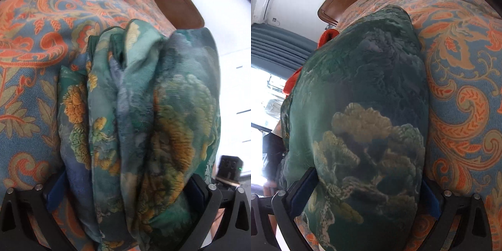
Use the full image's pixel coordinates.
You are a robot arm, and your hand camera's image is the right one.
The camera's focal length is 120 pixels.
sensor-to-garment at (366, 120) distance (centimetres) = 7
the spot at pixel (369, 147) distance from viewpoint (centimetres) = 7
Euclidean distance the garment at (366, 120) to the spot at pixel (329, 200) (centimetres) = 6
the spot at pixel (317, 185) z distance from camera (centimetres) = 8
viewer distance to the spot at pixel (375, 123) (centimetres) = 7
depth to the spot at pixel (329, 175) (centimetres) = 7
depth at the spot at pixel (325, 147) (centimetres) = 8
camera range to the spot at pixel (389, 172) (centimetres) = 7
